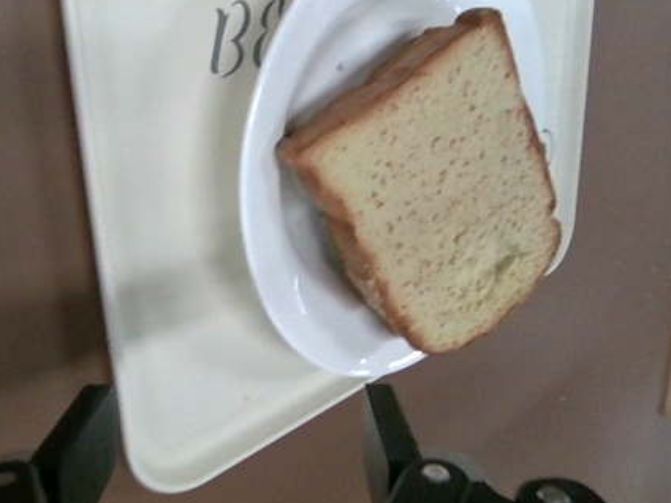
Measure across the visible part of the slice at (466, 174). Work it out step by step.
Real span ~ 11.0 cm
Opposite edges: (338, 249), (537, 134)
Apparent span = sqrt((537 - 338)**2 + (249 - 134)**2) = 230 px
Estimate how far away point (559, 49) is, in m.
0.436
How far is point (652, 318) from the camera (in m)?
0.697
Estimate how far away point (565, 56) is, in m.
0.442
